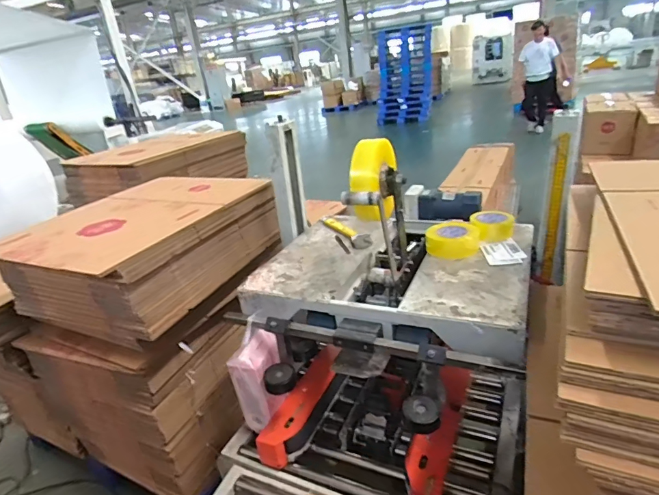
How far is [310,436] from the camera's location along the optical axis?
1.10m

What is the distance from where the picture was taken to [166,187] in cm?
149.9

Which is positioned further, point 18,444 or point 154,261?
point 18,444

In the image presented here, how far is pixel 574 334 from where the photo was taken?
538 millimetres

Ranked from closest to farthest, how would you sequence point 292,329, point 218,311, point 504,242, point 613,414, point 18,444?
point 613,414, point 292,329, point 504,242, point 218,311, point 18,444

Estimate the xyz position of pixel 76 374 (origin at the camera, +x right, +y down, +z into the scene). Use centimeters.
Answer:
(-73.9, 37.1, 125.0)

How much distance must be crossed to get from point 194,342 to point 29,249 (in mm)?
492

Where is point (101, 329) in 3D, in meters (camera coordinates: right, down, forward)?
(-0.585, 0.212, 1.097)

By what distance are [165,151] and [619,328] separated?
1.87 m

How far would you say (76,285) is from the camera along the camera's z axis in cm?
102.1

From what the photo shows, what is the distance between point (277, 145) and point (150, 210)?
16.52 inches

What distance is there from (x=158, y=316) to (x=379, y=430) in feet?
2.10

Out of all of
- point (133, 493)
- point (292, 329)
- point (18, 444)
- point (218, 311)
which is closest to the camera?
point (292, 329)

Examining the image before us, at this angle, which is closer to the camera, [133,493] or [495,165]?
[133,493]

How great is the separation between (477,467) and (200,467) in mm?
874

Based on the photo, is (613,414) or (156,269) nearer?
(613,414)

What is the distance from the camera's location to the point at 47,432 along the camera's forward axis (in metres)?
1.65

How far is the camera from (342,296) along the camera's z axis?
3.343 ft

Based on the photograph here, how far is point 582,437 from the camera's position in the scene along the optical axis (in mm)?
469

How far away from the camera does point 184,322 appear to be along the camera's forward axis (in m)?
1.21

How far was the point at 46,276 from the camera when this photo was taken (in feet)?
3.51

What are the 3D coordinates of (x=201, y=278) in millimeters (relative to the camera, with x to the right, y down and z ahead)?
(-358, 87, 1192)

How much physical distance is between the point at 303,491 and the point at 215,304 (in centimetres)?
56.9
